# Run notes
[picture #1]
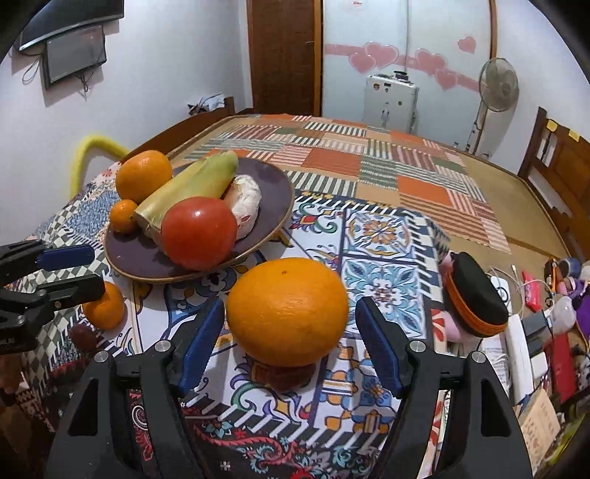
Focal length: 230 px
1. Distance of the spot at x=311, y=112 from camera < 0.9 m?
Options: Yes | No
No
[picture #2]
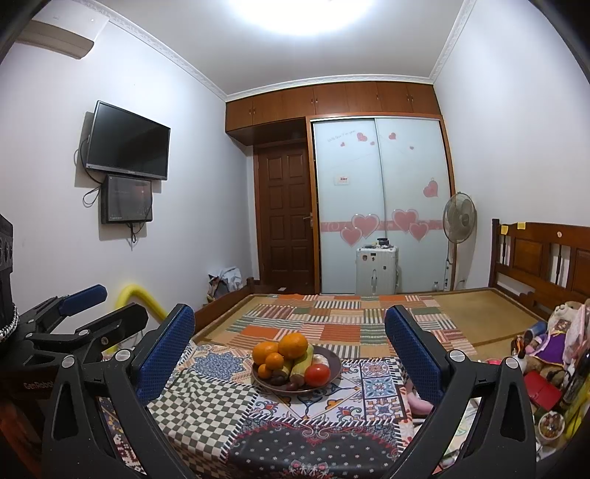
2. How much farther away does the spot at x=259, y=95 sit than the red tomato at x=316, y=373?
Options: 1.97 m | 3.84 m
1.97 m
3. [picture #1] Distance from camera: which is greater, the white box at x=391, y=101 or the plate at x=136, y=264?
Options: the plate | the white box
the white box
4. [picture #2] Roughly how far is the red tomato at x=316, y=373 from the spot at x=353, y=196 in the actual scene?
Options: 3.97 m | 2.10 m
2.10 m
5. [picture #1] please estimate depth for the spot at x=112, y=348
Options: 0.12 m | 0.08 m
0.12 m
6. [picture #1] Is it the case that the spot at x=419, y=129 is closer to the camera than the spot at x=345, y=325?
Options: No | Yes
No
